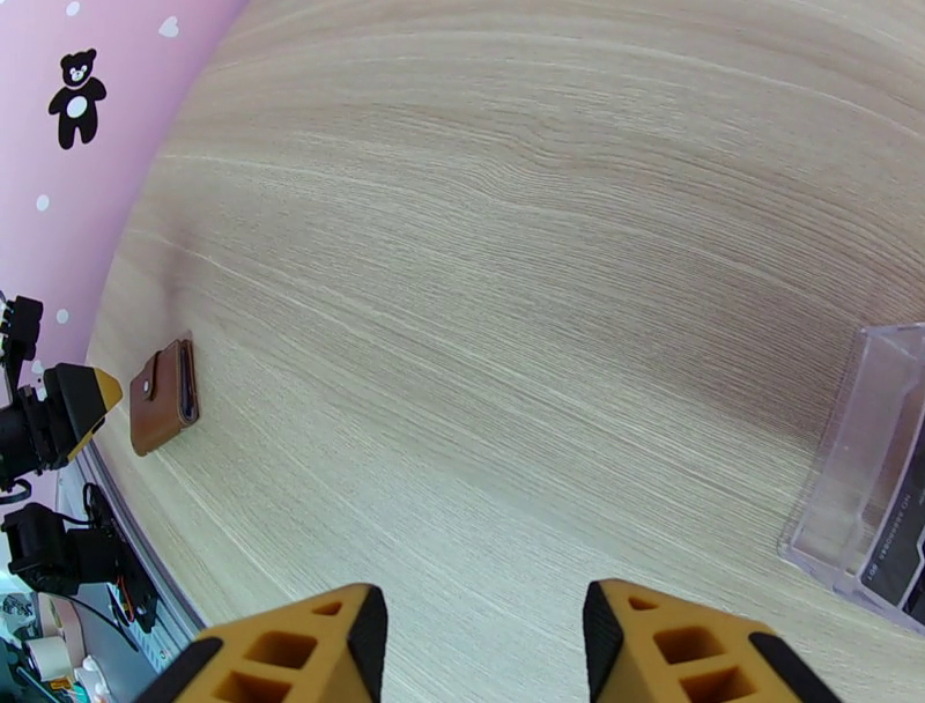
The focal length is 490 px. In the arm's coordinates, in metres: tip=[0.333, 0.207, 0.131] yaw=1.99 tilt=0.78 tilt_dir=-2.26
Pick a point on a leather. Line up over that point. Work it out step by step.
Leather: pixel (162, 391)
Where the gripper would land: (604, 527)
Gap right in the picture ≈ -0.343 m
Gap up in the picture ≈ 0.077 m
Picture right, in the arm's axes = (cos(yaw), sin(yaw)) = (cos(1.99), sin(1.99)) = (-0.407, 0.913)
Picture up, in the arm's axes = (-sin(yaw), cos(yaw)) = (-0.913, -0.407)
Move = gap right × picture right + gap up × picture up = -0.343 × (-0.407, 0.913) + 0.077 × (-0.913, -0.407) = (0.069, -0.344) m
Target = tip + move = (0.333, 0.207) + (0.069, -0.344) = (0.402, -0.137) m
Distance to move = √(0.069² + (-0.344)²) = 0.351 m
Lined up before moving (within 0.02 m)? 0.351 ≥ 0.02, so no
